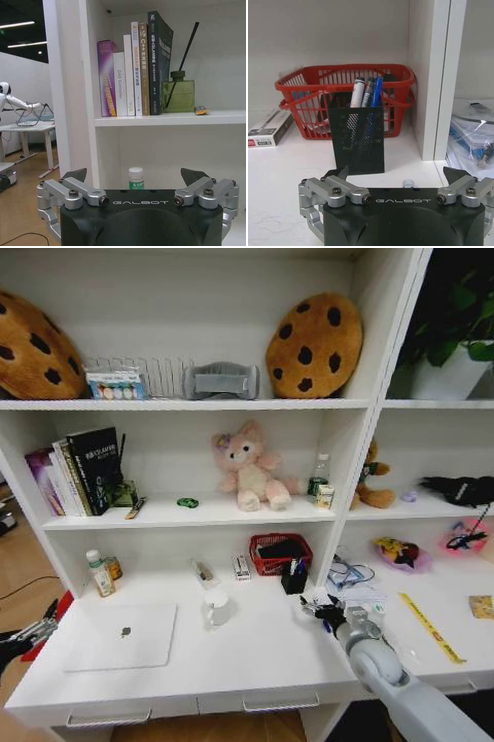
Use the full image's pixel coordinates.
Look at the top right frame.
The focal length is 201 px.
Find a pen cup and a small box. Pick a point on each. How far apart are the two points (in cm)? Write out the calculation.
Pen cup: at (357, 138), depth ≈ 27.8 cm
Small box: at (268, 131), depth ≈ 38.6 cm
Difference across the image ≈ 18.8 cm
Depth difference = 38.6 - 27.8 = 10.8 cm
Straight-line distance = √(difference across the image² + depth difference²) = √(18.8² + 10.8²) = 21.7 cm
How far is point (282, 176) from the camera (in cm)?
30.5
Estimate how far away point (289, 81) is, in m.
0.399
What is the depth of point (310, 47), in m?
0.471
